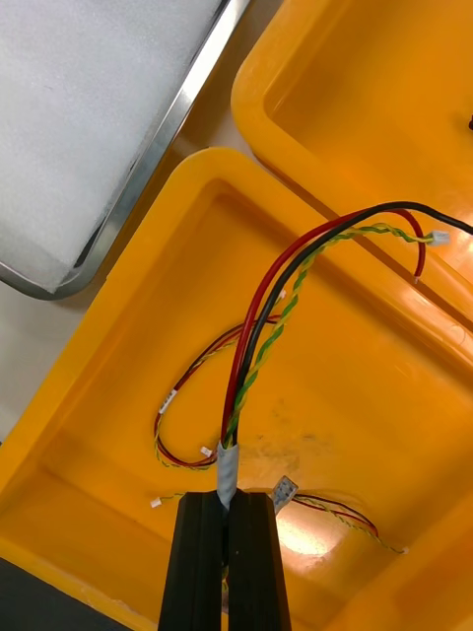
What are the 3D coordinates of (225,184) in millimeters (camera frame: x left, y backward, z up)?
(1, -196, 66)

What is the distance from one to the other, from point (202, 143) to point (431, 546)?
0.35m

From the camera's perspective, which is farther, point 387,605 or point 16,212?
point 387,605

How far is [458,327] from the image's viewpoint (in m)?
0.21

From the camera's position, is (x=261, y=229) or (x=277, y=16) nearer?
(x=277, y=16)

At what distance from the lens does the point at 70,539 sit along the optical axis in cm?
28.6

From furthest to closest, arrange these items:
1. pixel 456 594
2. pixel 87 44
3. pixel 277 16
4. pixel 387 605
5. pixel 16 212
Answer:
pixel 387 605
pixel 456 594
pixel 16 212
pixel 87 44
pixel 277 16

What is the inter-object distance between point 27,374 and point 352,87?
11.91 inches

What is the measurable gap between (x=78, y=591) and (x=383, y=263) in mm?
294

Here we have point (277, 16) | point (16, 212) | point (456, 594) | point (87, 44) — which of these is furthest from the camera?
point (456, 594)

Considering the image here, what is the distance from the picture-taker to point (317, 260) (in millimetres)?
259

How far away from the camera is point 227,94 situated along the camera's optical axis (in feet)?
0.79

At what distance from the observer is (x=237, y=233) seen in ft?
0.85

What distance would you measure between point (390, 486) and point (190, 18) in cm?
35.7

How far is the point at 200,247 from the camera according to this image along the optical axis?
0.867 feet

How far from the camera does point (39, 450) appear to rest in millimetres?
286

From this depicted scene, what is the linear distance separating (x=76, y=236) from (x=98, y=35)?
119 millimetres

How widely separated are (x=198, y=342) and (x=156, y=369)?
0.04m

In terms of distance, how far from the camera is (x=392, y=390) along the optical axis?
0.29 m

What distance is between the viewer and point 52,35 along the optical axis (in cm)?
22.7

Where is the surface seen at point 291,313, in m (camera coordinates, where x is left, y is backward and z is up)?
(-0.044, -0.274, 0.002)

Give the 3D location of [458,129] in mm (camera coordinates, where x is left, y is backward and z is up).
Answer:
(-142, -237, 114)

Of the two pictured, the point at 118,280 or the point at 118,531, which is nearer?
the point at 118,280
